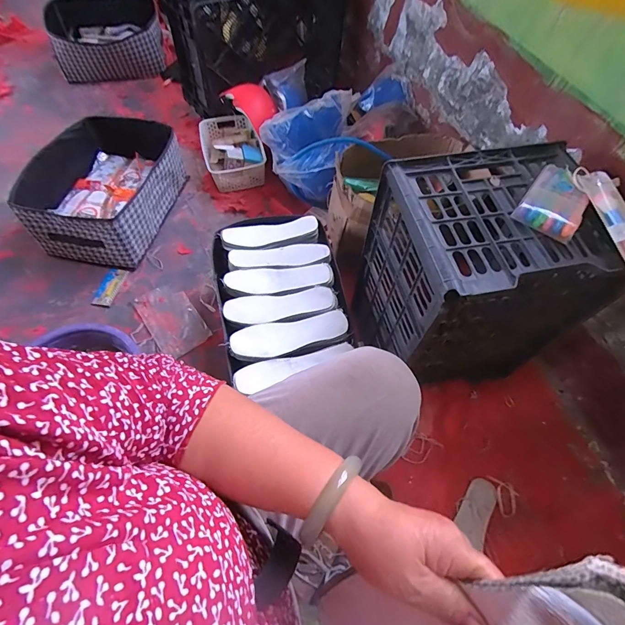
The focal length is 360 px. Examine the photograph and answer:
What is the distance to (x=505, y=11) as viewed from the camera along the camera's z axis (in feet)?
2.55

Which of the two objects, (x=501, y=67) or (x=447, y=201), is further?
(x=501, y=67)

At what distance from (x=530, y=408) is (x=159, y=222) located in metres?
1.15

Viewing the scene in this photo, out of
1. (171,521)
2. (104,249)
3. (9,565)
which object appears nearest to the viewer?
(9,565)

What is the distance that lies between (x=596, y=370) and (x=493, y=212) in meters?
0.52

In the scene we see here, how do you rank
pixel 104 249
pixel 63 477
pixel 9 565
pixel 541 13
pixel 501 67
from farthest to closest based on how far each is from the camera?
pixel 104 249 → pixel 501 67 → pixel 541 13 → pixel 63 477 → pixel 9 565

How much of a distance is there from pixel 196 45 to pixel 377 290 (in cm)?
98.6

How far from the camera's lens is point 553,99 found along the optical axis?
28.82 inches

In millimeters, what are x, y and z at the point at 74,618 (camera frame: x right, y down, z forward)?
(-105, 135, 160)

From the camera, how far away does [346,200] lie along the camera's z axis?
87.2 cm

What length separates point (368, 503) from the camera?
0.854ft

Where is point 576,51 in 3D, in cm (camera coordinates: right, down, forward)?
(48.6, -48.0, 66.6)

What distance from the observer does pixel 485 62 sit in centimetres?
86.6

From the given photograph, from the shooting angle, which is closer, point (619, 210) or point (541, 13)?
point (619, 210)

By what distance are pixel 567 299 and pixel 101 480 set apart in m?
0.69

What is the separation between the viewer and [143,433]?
0.891ft

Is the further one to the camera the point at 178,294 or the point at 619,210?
the point at 178,294

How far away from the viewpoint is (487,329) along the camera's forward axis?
2.074 ft

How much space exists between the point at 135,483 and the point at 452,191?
0.57 metres

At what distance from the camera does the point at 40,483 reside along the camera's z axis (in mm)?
176

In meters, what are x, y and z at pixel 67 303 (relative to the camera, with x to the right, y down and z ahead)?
(-0.692, -0.026, 1.020)

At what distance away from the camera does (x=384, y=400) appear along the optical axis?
0.41 m

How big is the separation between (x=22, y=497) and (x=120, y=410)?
88 millimetres
